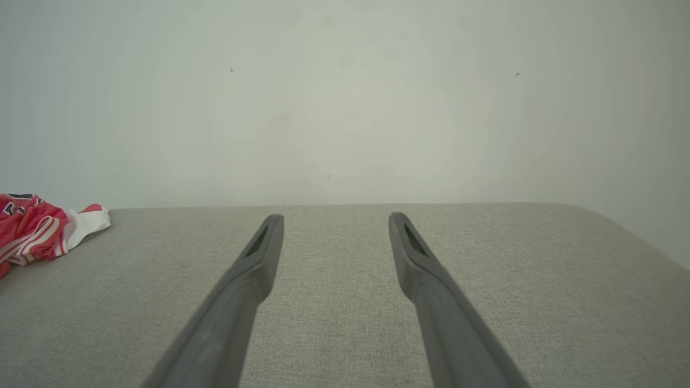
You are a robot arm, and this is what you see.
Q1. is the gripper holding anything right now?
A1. No, there's nothing between the fingers.

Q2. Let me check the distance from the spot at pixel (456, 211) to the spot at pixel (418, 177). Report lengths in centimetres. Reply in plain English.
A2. Roughly 18.6cm in a straight line.

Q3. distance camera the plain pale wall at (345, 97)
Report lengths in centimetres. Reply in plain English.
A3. Approximately 54.6cm.

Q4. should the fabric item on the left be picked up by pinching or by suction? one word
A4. Pinching

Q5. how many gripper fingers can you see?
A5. There are two gripper fingers in view.

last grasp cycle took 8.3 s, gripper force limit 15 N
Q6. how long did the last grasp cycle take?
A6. The last grasp cycle took 8.3 s.

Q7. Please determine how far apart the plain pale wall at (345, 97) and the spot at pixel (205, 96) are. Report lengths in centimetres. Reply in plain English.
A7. It comes to 31.4cm.

